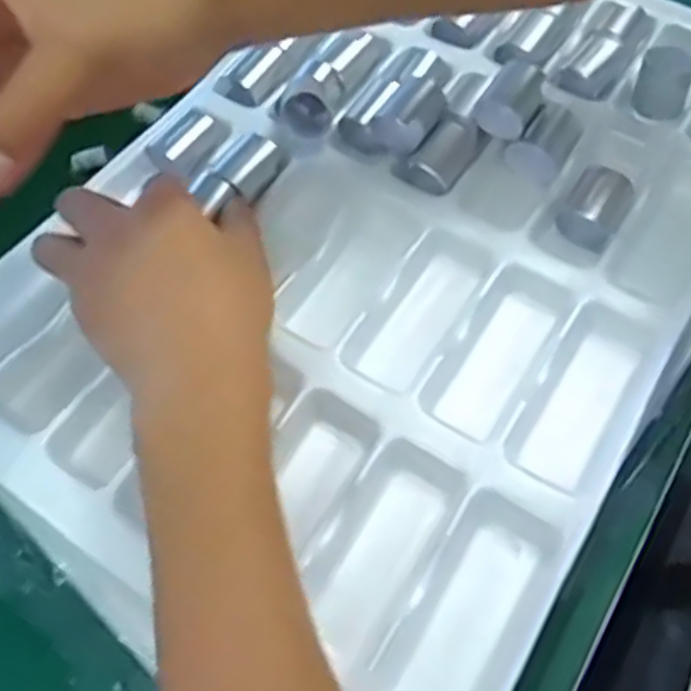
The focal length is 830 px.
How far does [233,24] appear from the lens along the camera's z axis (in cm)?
32.3

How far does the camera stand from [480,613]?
361 millimetres

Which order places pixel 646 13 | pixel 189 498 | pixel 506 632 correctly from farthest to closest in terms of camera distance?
pixel 646 13, pixel 506 632, pixel 189 498

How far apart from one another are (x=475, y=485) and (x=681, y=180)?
21.1cm

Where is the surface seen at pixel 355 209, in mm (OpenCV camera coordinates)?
(6, -76, 448)

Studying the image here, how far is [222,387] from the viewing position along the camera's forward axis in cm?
32.6

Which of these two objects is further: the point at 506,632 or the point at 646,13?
the point at 646,13

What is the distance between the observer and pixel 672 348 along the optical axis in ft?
1.30

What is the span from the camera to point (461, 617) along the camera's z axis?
0.36 meters

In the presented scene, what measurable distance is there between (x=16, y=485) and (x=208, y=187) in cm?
17.2

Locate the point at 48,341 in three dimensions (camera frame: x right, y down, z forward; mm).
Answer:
(-147, -5, 426)

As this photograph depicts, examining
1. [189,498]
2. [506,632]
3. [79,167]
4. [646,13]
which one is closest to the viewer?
[189,498]

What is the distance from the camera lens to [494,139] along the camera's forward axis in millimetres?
450

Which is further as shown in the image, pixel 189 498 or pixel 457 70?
pixel 457 70

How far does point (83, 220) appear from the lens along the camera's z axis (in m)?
0.40

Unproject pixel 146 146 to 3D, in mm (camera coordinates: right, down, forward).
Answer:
(-115, -116, 470)

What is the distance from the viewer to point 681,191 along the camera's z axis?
0.44 meters

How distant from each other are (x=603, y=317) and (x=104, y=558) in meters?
0.25

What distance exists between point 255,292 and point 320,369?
2.18 inches

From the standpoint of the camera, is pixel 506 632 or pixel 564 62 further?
pixel 564 62

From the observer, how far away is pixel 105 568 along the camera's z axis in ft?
1.20

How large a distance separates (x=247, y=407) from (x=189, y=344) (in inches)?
1.29

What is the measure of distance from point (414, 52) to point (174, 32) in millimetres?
214
